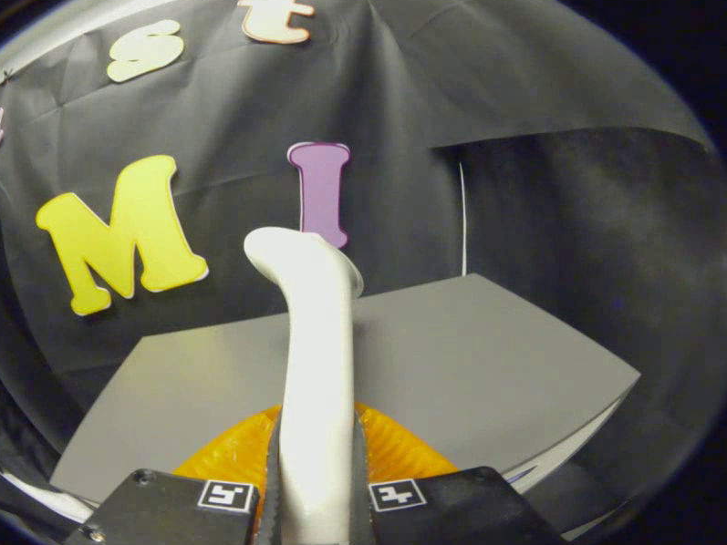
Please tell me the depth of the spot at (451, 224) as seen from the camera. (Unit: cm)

65.1

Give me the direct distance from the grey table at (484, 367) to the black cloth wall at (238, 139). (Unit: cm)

58.9

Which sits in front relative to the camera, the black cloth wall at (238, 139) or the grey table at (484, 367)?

grey table

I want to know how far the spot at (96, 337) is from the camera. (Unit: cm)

48.5

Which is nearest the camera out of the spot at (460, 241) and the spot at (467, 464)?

spot at (467, 464)

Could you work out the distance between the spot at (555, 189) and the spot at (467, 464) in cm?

47.3

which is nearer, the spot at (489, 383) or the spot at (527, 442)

spot at (527, 442)

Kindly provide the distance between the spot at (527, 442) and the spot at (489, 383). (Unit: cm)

7.2

